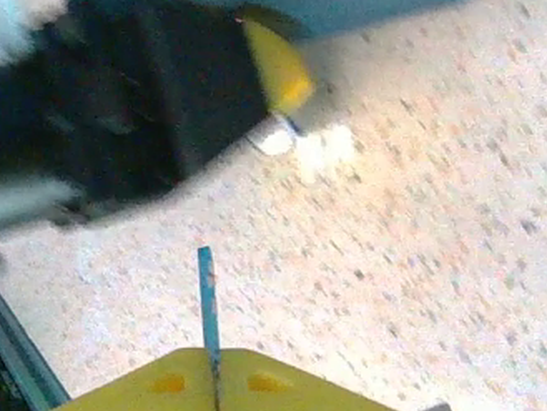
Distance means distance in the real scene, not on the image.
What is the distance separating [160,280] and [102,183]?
20.1 centimetres

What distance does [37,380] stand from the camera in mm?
525

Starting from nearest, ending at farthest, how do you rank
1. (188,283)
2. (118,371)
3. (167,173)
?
(167,173)
(188,283)
(118,371)

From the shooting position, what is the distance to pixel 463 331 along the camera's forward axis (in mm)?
222

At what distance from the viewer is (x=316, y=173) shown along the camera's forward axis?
272 millimetres

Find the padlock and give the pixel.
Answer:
[275,137]

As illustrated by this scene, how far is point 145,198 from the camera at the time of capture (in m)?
0.200

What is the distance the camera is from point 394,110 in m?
0.241

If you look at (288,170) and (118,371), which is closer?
(288,170)

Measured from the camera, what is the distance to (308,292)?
27.8 centimetres

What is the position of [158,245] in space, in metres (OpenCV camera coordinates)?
(-0.066, 0.023, 0.372)

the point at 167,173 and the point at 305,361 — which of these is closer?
the point at 167,173

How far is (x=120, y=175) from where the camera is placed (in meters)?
0.179

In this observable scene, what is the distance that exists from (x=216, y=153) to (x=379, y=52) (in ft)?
0.266

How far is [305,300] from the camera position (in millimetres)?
279

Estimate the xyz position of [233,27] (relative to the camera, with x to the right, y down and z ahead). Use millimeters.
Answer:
(-13, -59, 211)

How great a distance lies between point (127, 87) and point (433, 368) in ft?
0.454

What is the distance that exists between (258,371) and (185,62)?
136 mm
